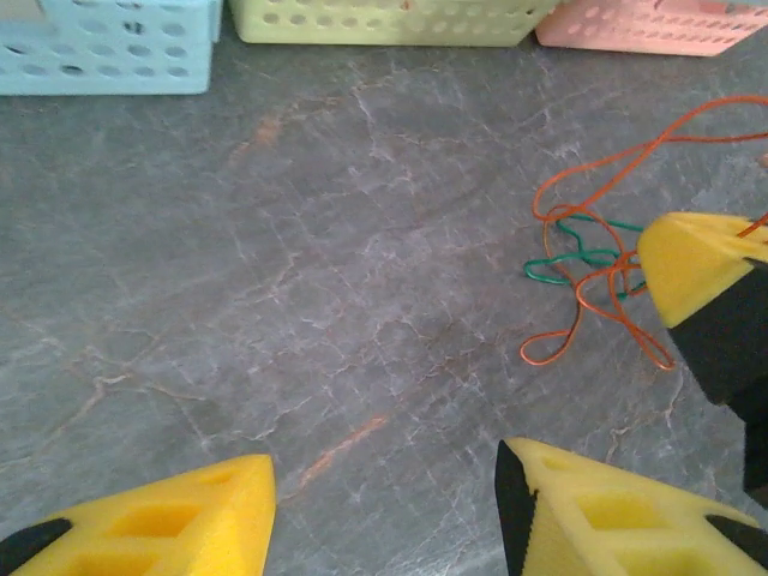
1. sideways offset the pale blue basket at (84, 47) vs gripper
Left: 12.5 centimetres.
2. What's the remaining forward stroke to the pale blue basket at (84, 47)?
14.6 centimetres.
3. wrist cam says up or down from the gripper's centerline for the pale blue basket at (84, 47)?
Up.
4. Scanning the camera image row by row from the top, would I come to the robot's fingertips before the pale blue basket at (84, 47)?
No.
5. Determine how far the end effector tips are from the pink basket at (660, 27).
38.1 centimetres.
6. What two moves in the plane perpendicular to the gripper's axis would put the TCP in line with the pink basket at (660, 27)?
Right: 19.4 centimetres, up: 9.5 centimetres.
